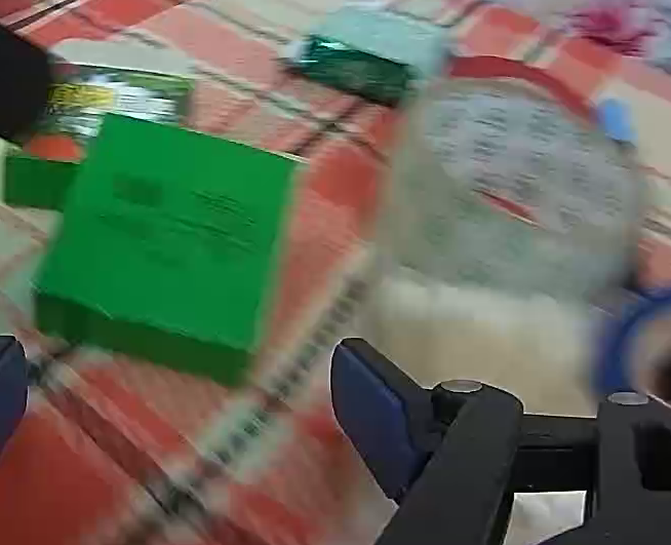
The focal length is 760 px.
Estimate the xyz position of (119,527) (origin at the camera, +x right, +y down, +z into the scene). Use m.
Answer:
(-0.052, 0.066, 0.181)

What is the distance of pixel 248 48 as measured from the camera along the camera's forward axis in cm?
37.5

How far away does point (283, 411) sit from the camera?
219 mm

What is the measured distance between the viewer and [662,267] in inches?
11.62

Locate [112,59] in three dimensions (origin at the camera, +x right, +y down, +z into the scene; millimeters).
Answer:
(-106, -102, 343)

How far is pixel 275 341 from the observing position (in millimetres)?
238

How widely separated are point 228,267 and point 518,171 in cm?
11.2

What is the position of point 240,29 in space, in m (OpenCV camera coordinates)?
(-0.049, -0.130, 0.390)

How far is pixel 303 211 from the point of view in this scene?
11.25 inches

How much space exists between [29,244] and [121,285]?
5.5 cm

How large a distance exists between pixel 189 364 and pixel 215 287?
2.4 cm

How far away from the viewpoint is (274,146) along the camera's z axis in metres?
0.312

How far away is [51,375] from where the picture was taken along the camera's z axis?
20.9 cm

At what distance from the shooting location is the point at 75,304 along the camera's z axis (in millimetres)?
209

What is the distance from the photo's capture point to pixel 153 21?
380mm

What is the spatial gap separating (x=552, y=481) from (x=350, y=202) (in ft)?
0.703
